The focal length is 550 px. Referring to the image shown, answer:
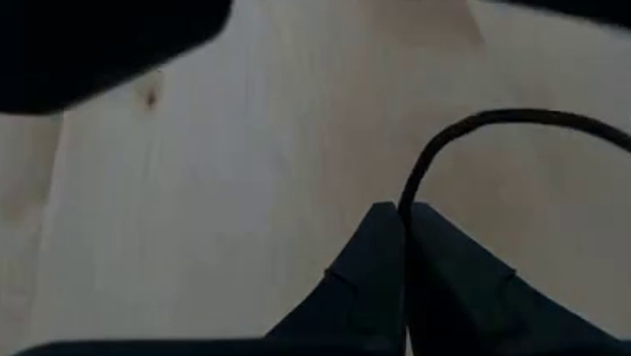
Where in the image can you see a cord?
[547, 116]

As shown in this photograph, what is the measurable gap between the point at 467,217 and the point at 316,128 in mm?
64

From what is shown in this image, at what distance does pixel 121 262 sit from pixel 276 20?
11.7cm

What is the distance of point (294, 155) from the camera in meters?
0.20

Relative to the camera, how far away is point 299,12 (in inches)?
9.25

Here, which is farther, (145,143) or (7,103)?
(145,143)

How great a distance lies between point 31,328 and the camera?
18.4 centimetres

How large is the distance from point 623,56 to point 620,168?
0.160 ft

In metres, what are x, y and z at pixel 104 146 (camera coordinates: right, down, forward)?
(-0.082, -0.013, 0.218)

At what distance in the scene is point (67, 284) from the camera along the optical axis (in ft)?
0.62

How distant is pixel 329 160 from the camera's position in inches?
7.59

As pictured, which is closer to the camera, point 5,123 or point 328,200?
point 328,200

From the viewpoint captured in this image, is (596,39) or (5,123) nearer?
(596,39)

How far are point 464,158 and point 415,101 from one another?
0.03 metres

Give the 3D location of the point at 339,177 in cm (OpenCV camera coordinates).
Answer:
(0.9, -0.1, 18.9)

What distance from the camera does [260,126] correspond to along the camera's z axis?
0.21m

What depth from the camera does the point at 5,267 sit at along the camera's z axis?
19.8 centimetres

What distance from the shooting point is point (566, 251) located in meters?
0.16
